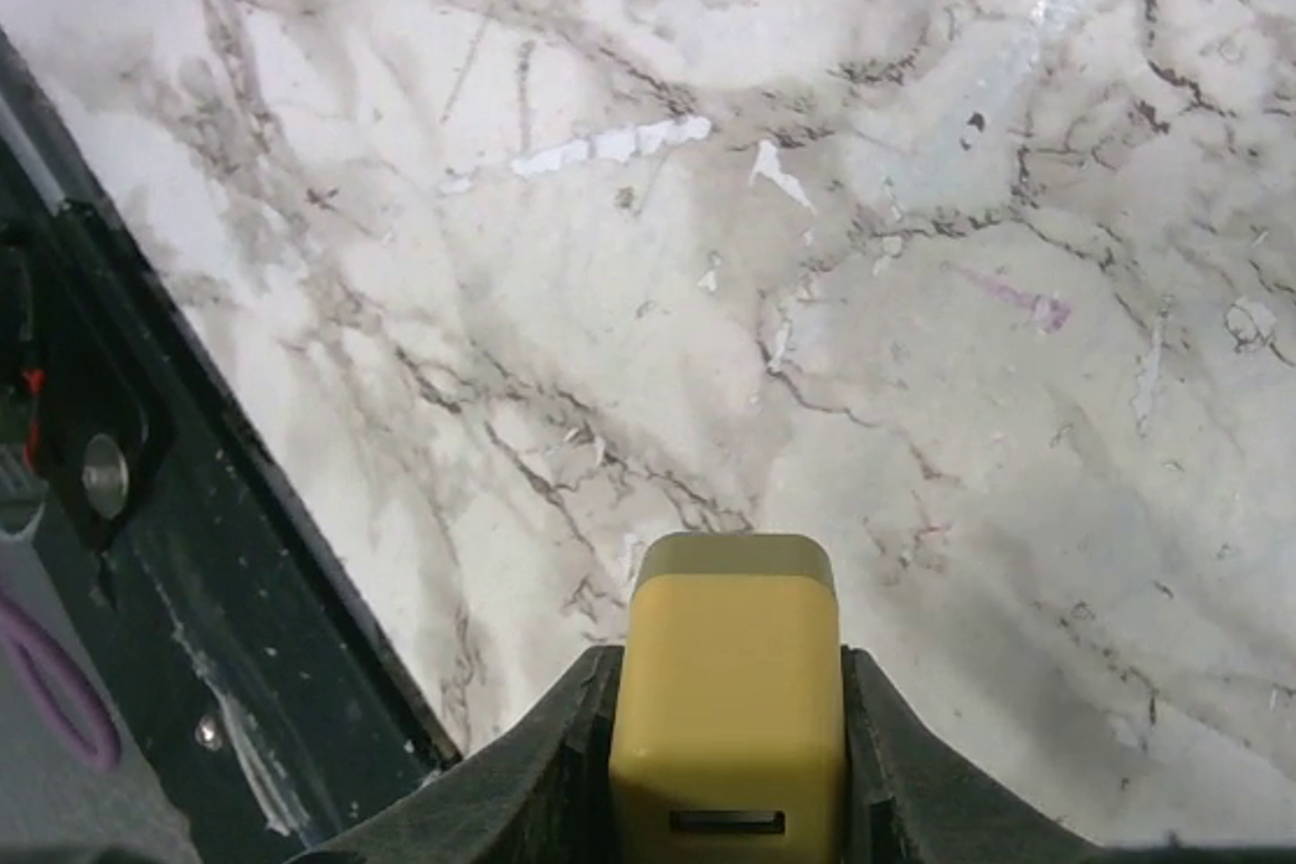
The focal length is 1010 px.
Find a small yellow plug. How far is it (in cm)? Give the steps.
Location: (728, 746)
Edge pixels: (612, 758), (844, 758)
Span in pixels = 844 − 612 = 232 px
Actual span ≈ 2.5 cm
Distance = focal length × actual span / span in pixels = 1010 × 2.5 / 232 = 10.9 cm
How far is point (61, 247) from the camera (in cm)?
36.9
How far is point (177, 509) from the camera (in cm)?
34.5
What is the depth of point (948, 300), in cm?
19.2
